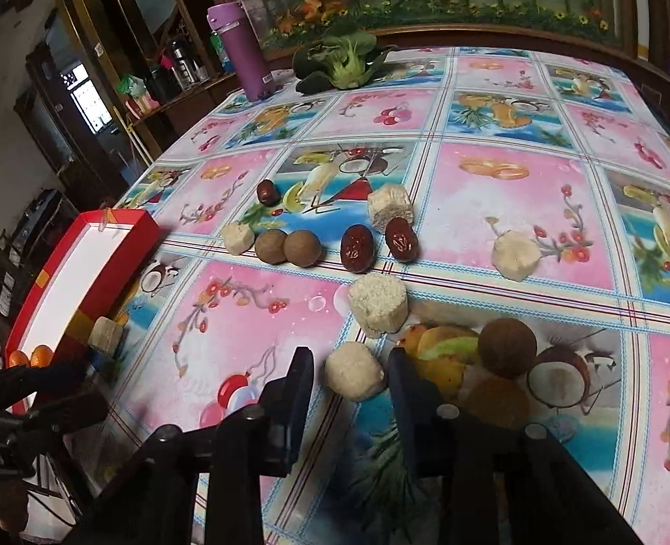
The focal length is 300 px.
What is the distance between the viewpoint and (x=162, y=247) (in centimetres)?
24.6

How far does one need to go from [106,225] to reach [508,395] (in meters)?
0.46

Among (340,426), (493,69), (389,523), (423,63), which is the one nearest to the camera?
(389,523)

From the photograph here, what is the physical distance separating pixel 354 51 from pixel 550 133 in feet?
0.92

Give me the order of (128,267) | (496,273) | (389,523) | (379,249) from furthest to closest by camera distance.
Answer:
(128,267) > (379,249) > (496,273) > (389,523)

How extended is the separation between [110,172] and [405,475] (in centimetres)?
400.5

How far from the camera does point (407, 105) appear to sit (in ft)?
0.93

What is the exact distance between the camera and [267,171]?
26.8cm

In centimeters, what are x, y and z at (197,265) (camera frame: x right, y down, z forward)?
(-10.6, -0.6, 21.0)

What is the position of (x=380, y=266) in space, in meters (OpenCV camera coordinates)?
(0.025, -0.003, 0.160)

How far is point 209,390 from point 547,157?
0.933 feet

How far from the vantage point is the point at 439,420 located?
0.237 feet

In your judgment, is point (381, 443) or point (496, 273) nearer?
point (381, 443)

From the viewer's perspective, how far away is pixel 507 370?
0.324 feet

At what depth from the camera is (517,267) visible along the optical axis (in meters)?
0.12

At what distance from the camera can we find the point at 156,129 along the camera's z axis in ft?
5.47

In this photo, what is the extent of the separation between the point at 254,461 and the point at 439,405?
0.06 m

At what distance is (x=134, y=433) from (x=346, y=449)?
0.439ft

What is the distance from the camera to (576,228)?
135mm

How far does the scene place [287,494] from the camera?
0.10 meters

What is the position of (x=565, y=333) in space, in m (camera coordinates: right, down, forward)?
(0.107, 0.028, 0.105)

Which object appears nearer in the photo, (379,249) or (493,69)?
(379,249)

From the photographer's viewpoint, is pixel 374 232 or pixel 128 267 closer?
pixel 374 232
